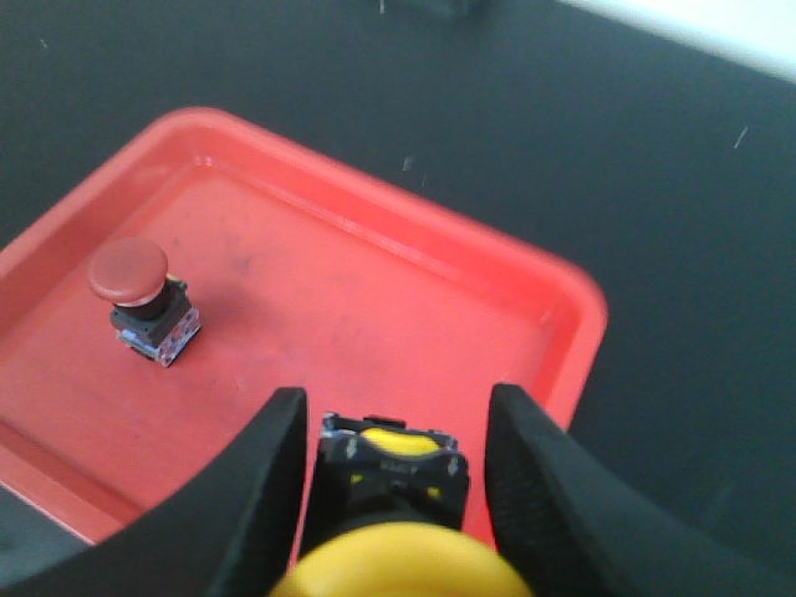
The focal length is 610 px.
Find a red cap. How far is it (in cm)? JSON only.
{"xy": [128, 268], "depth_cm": 31.0}
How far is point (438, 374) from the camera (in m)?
0.375
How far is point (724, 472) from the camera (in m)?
0.358
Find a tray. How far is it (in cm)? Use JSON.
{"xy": [338, 285], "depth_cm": 40.6}
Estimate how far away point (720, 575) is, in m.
0.062
